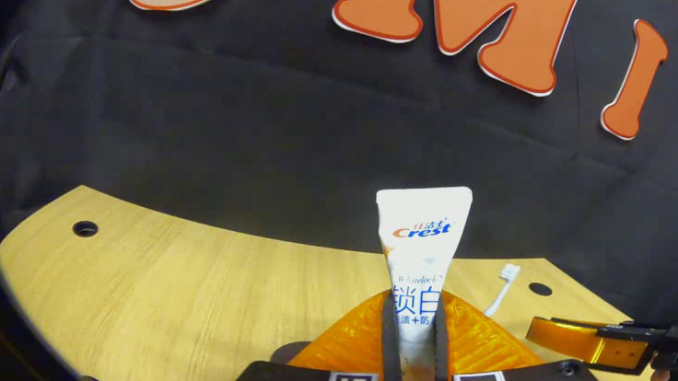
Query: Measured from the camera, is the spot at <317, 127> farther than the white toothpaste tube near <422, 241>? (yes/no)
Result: Yes
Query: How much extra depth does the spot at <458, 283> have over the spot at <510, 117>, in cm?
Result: 10.0 cm
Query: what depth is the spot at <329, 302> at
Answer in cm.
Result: 42.5 cm
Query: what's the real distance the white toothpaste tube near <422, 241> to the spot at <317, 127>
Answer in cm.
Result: 33.6 cm
